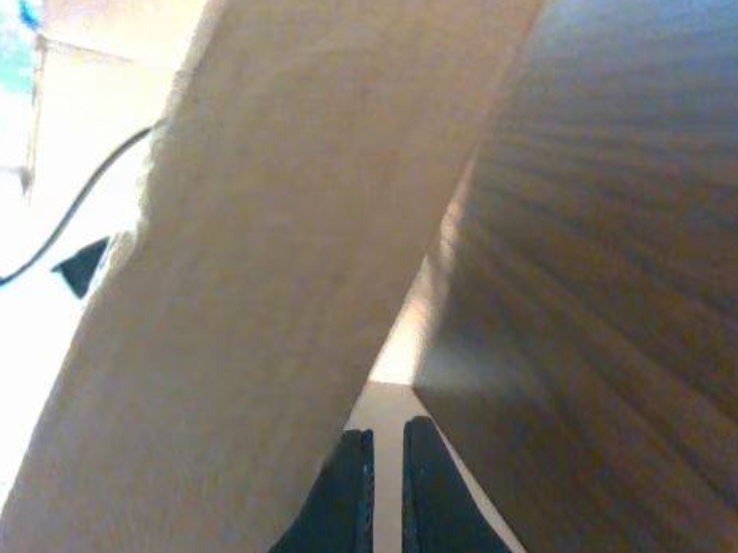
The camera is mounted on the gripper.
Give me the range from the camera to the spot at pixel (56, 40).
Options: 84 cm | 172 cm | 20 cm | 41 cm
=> 84 cm
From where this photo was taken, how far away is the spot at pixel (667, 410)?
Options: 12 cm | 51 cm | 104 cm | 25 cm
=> 12 cm
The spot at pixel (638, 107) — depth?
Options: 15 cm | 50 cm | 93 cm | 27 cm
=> 15 cm
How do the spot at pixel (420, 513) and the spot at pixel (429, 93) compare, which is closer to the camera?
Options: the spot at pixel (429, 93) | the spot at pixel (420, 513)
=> the spot at pixel (420, 513)
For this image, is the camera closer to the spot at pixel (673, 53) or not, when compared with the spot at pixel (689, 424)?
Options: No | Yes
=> No
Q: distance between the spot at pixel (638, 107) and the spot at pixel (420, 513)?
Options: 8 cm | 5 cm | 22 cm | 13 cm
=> 13 cm
